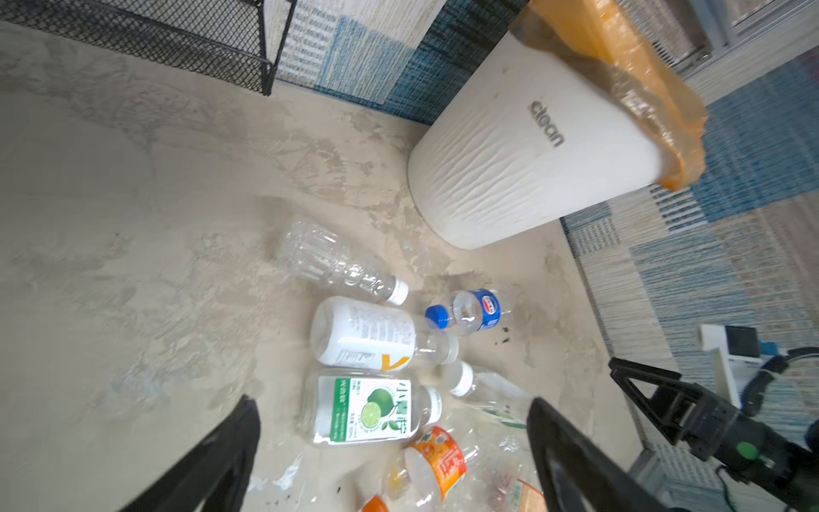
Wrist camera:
Q1. Say whether the arm needs to shift left or right to align with the blue label at (x=490, y=306).
A1. Right.

Q2. Teleop check — nudging the hand 18 centimeters forward, would it still be short of the blue label at (x=490, y=306)? (Y/N)
A2. Y.

